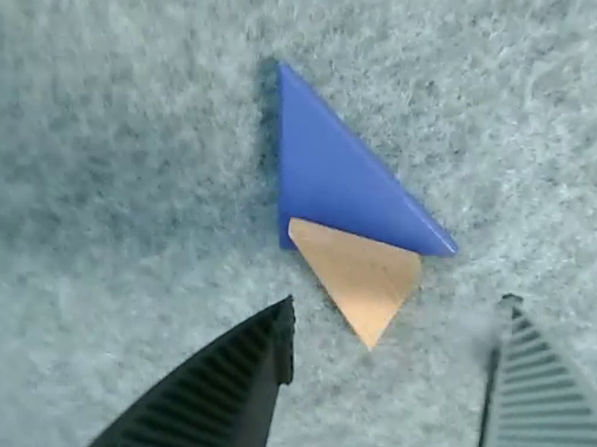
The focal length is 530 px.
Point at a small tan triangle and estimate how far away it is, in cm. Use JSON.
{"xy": [368, 275], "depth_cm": 14.5}
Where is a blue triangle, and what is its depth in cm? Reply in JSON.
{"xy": [336, 185], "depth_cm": 13.8}
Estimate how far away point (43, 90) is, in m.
0.140
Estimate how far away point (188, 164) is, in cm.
14.4
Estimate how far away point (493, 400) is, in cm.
9.0
